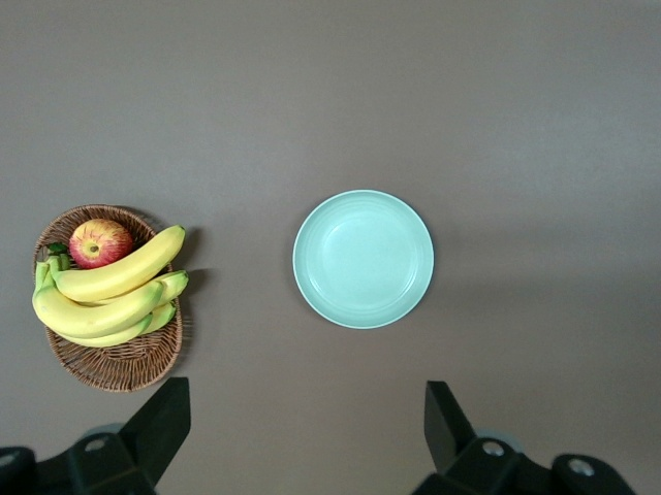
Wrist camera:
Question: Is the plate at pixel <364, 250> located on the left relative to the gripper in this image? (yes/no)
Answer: no

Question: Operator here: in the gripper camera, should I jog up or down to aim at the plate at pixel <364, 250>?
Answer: up

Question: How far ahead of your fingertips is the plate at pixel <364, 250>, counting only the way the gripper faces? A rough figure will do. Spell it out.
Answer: forty-two centimetres

